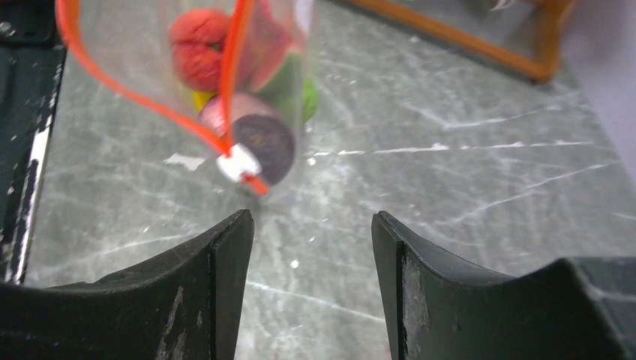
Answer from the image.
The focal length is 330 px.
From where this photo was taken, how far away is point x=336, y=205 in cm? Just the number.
34.6
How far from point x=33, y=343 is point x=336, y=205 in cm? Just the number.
30.9
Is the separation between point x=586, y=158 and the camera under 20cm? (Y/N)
N
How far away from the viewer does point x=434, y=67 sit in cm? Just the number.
45.8
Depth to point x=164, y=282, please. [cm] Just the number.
7.0
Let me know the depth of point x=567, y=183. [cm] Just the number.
42.4
